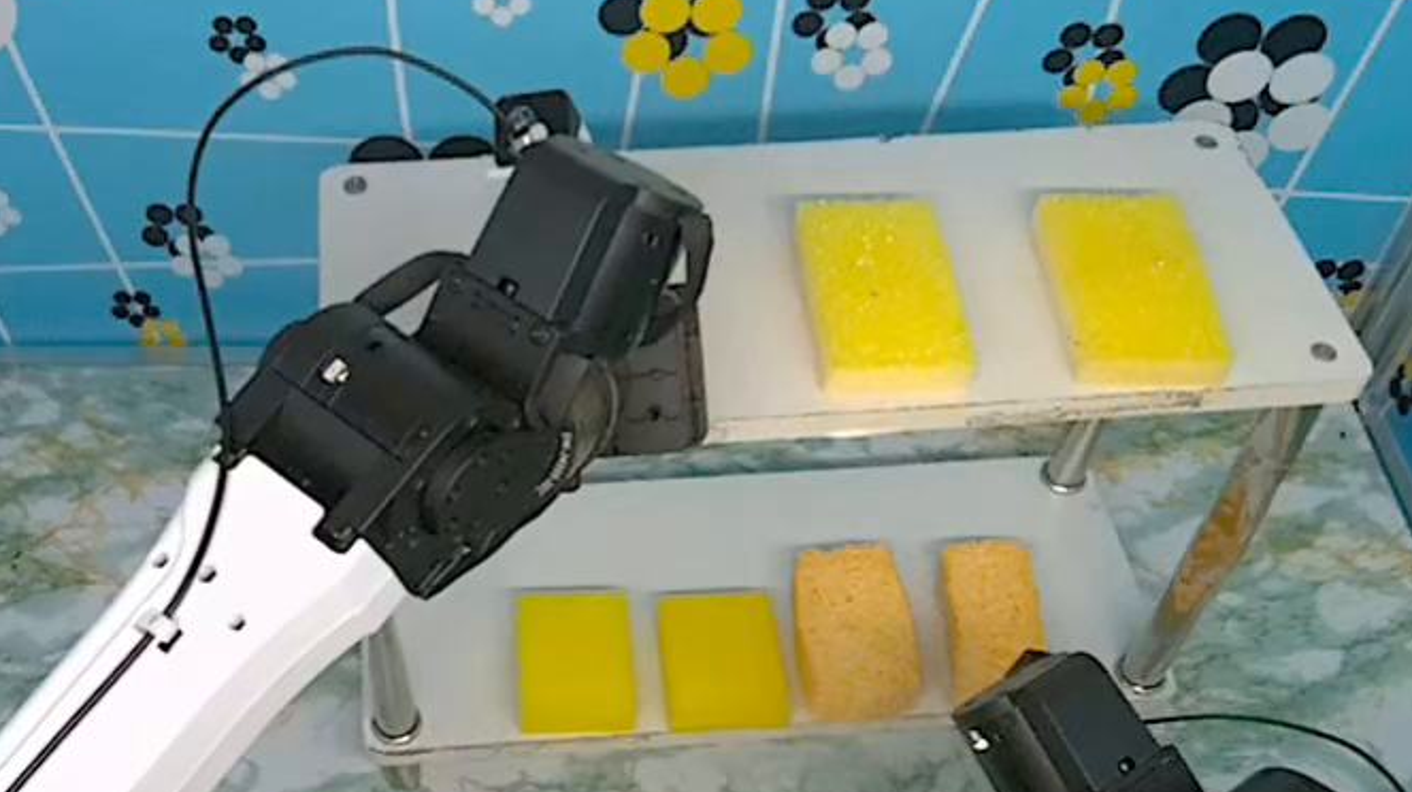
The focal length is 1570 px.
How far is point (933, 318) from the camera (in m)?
0.736
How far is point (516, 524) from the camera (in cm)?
51.5
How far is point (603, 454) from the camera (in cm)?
64.3
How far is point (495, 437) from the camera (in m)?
0.486
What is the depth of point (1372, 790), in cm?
98.9
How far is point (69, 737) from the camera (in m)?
0.453
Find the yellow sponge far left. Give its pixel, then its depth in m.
(571, 650), 0.972 m
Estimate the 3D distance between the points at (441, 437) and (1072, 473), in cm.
71.4
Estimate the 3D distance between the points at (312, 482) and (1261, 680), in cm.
80.2
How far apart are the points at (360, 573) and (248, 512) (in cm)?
3.9
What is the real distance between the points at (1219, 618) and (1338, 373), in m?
0.368
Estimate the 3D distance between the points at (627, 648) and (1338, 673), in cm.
48.6
